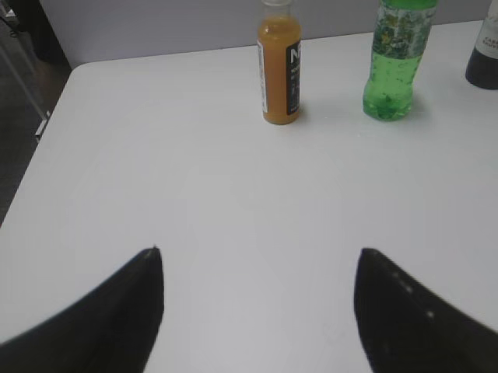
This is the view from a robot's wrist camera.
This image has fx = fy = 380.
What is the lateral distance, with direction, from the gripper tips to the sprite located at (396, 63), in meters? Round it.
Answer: right by 0.15
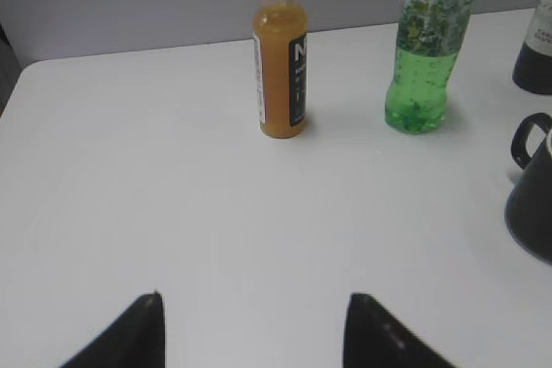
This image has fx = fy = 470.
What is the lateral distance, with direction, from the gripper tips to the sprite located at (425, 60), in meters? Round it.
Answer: right by 0.15
